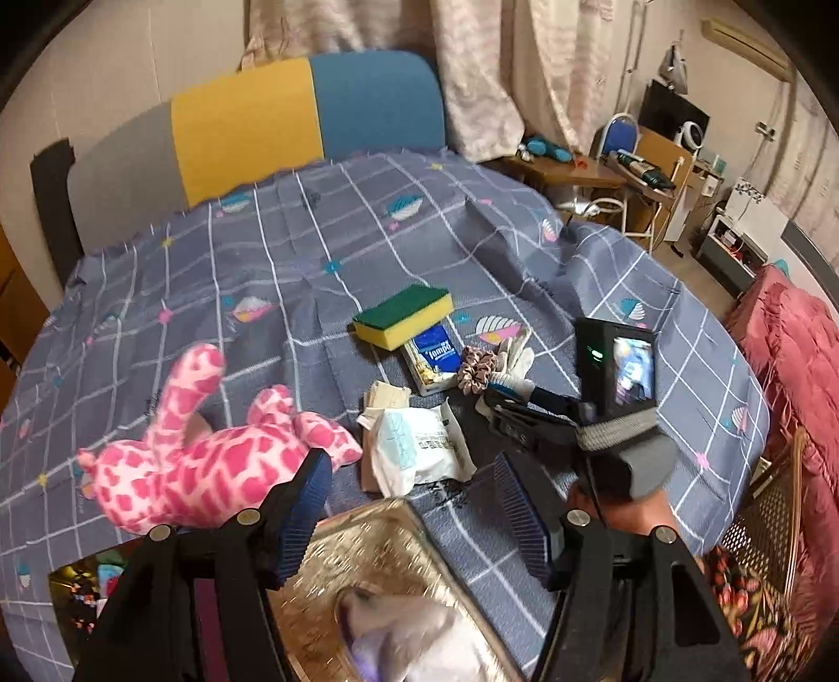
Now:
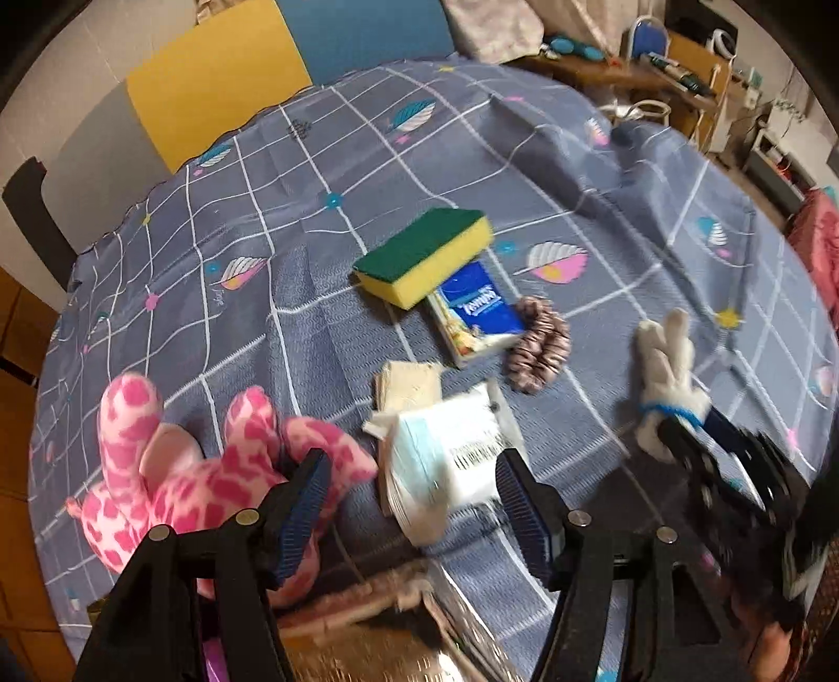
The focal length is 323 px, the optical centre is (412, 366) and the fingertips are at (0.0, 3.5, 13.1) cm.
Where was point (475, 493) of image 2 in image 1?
[432, 467]
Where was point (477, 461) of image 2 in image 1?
[434, 447]
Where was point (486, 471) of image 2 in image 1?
[439, 454]
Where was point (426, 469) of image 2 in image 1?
[401, 445]
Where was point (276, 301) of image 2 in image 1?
[292, 333]
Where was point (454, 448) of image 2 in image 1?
[419, 436]
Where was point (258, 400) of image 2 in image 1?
[284, 393]
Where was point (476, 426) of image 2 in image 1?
[434, 428]
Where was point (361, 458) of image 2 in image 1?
[352, 442]
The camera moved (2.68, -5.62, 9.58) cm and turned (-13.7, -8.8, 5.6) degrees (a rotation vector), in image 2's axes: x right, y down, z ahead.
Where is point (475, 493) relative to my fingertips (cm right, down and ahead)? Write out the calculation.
In image 1: (432, 467)
Lens distortion: small
Without the rotation = (432, 467) rotated by (13.7, 8.8, -5.6) degrees = (487, 383)
Shift in y = 383 - 493 = -110 px
Pixels from centre = 383 - 366 = 17 px
Depth = (focal length × move down - pixels from centre × move ahead) / shift = (323 × (-5.62) - 17 × 9.58) / (-110) = (-1815.26 - 162.86) / (-110) = -1978.12 / (-110) = 18.0 cm
Right of the camera ≈ 3.8 cm
Down from the camera ≈ 7.6 cm
Offset = (right, down, depth) - fingertips = (3.8, 7.6, 18.0) - (0.0, 3.5, 13.1) = (3.8, 4.1, 4.9) cm
If I closed now, would that point be between the fingertips? no
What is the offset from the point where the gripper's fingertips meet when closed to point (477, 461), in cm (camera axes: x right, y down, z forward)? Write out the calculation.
In image 1: (434, 447)
Lens distortion: small
Without the rotation = (434, 447) rotated by (13.7, 8.8, -5.6) degrees = (488, 364)
Shift in y = 364 - 461 = -97 px
Pixels from centre = 364 - 366 = -2 px
Depth = (focal length × move down - pixels from centre × move ahead) / shift = (323 × (-5.62) - (-2) × 9.58) / (-97) = (-1815.26 - (-19.16)) / (-97) = -1796.1 / (-97) = 18.5 cm
Right of the camera ≈ 4.0 cm
Down from the camera ≈ 5.7 cm
Offset = (right, down, depth) - fingertips = (4.0, 5.7, 18.5) - (0.0, 3.5, 13.1) = (4.0, 2.2, 5.4) cm
If I closed now, would that point be between the fingertips? no
